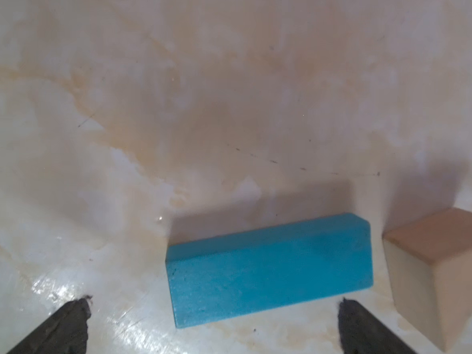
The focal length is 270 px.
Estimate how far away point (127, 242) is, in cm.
12.0
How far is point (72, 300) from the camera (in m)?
0.12
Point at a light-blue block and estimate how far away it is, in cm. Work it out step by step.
Location: (235, 274)
Edge pixels: (169, 288), (370, 249)
Apparent span = √((370 - 169)² + (288 - 249)²) = 205 px
Actual span ≈ 8.8 cm
Distance from the camera = focal length × actual span / apparent span = 270 × 8.8 / 205 = 11.6 cm
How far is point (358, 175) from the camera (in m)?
0.13
